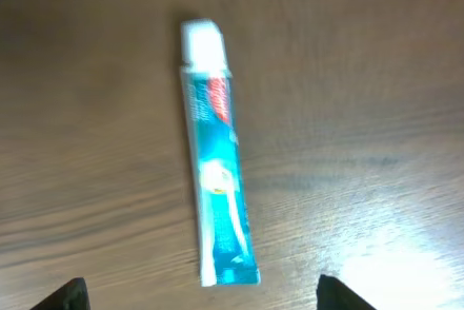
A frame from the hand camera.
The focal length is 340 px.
(1) Test: the toothpaste tube width greater than 4.7 cm? Answer yes or no.
Solution: No.
(2) Sanity check: how long is the toothpaste tube really?
Solution: 16 cm.
